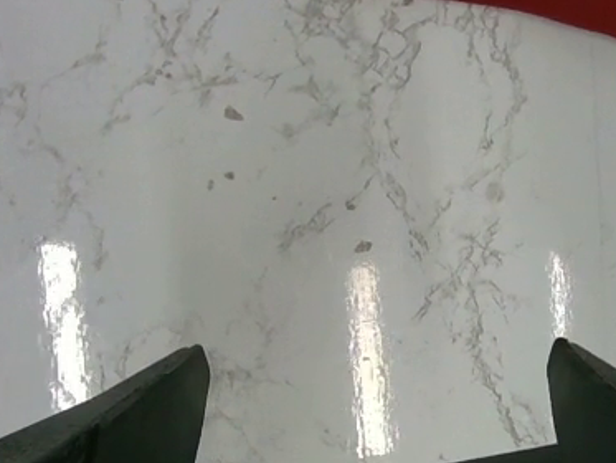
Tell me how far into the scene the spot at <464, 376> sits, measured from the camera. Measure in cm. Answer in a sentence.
The picture puts the spot at <464, 376> at a depth of 39.3 cm.

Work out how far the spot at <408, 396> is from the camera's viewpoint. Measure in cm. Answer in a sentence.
Relative to the camera, the spot at <408, 396> sits at a depth of 38.5 cm.

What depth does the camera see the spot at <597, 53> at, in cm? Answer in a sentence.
The camera sees the spot at <597, 53> at a depth of 41.9 cm.

